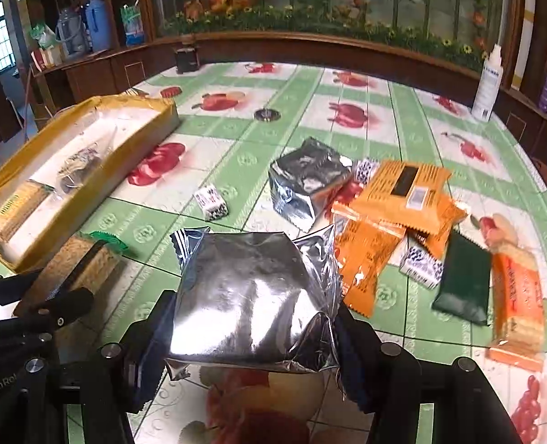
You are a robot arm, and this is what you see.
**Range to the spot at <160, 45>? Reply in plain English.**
From the lens, the spot at <160, 45> is about 1155 mm away.

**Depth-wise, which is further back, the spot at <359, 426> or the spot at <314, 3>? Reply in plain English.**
Between the spot at <359, 426> and the spot at <314, 3>, the greater distance from the camera belongs to the spot at <314, 3>.

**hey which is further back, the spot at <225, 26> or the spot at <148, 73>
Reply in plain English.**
For the spot at <225, 26> versus the spot at <148, 73>, the deeper object is the spot at <148, 73>.

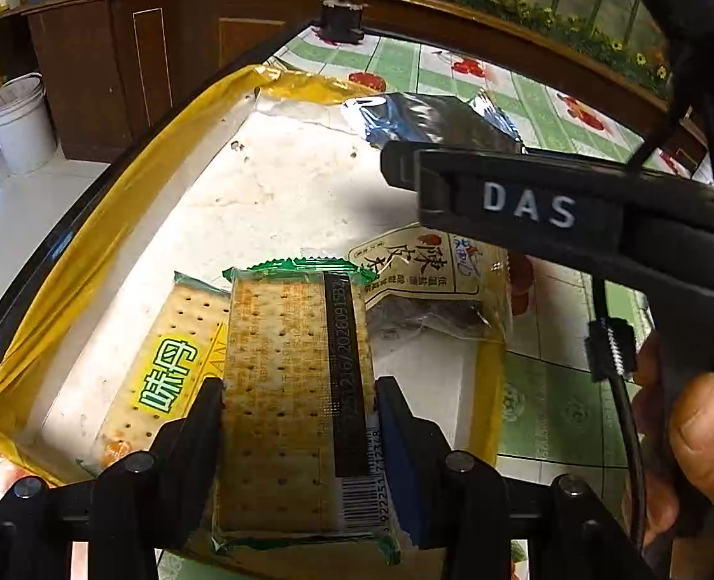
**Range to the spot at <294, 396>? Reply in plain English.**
From the lens, the spot at <294, 396> is about 109 mm away.

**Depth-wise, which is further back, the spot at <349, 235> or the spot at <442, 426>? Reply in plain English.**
Between the spot at <349, 235> and the spot at <442, 426>, the greater distance from the camera belongs to the spot at <349, 235>.

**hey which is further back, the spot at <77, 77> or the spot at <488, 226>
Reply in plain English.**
For the spot at <77, 77> versus the spot at <488, 226>, the deeper object is the spot at <77, 77>.

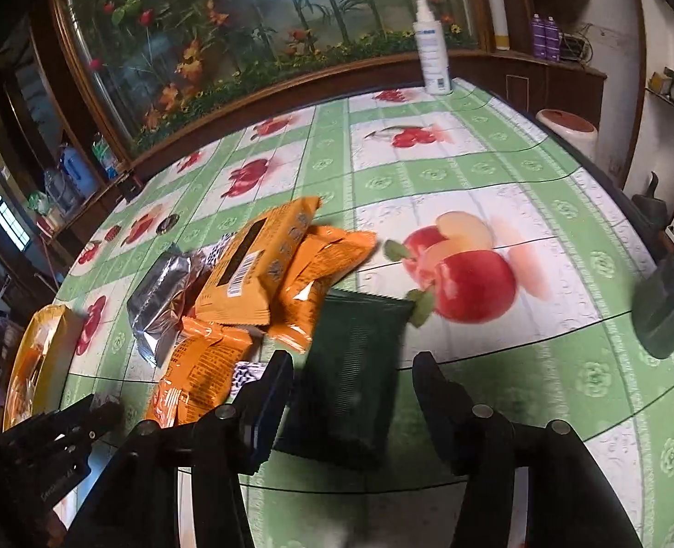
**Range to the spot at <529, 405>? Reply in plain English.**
From the lens, the spot at <529, 405> is about 97 mm away.

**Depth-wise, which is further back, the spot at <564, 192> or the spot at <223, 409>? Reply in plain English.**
Between the spot at <564, 192> and the spot at <223, 409>, the greater distance from the camera belongs to the spot at <564, 192>.

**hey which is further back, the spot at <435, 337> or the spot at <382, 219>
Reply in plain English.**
For the spot at <435, 337> versus the spot at <382, 219>, the deeper object is the spot at <382, 219>.

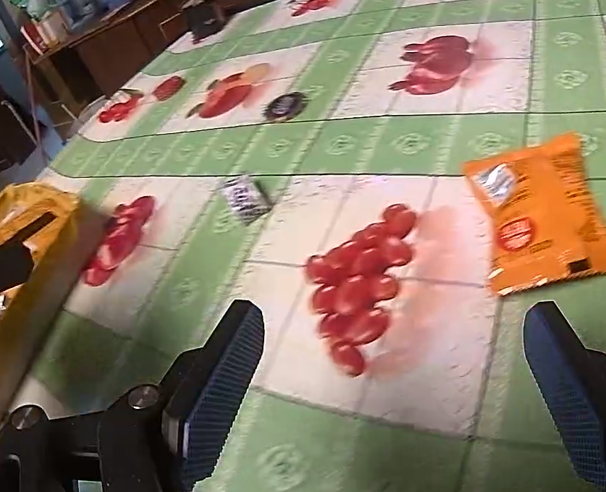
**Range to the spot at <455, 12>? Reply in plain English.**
From the lens, the spot at <455, 12> is about 355 mm away.

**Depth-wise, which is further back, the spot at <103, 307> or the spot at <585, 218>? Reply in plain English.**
Between the spot at <103, 307> and the spot at <585, 218>, the greater distance from the camera belongs to the spot at <103, 307>.

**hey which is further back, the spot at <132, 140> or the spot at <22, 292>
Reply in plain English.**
For the spot at <132, 140> versus the spot at <22, 292>, the deeper object is the spot at <132, 140>.

